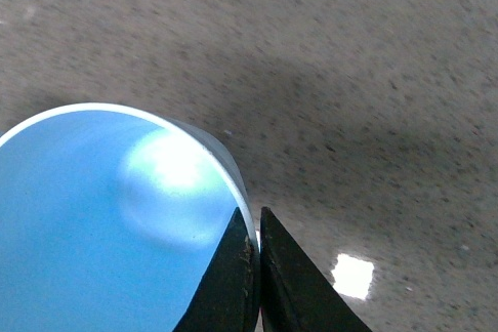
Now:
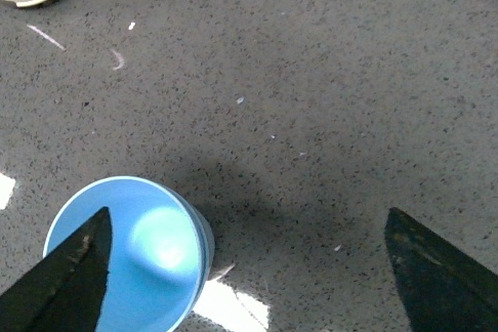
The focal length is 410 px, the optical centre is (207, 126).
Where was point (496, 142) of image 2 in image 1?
[371, 23]
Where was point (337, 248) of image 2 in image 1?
hidden
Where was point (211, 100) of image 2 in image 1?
[71, 31]
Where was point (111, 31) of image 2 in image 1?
out of view
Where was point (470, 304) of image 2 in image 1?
on the gripper
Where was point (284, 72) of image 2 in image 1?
out of view
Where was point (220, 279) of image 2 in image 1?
hidden
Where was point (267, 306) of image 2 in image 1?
hidden
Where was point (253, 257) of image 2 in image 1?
hidden
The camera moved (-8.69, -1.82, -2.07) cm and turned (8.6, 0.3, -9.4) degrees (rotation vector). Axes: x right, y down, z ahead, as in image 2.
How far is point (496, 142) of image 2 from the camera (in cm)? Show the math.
In image 1: (371, 23)
Lens distortion: small
Corrected for the turn = (371, 23) rotated by (-8.6, -0.3, 9.4) degrees = (374, 113)
Shift in x = 374 - 496 = -122 px
Pixels from centre = 374 - 207 = 167 px
Depth = (focal length * move right - pixels from centre * move ahead) / shift = (410 * (-8.69) - 167 * (-2.07)) / (-122) = (-3562.9 - (-345.69)) / (-122) = -3217.21 / (-122) = 26.4 cm
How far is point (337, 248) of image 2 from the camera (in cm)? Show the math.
In image 1: hidden, so can't triangulate
Estimated depth ~ 26.2 cm
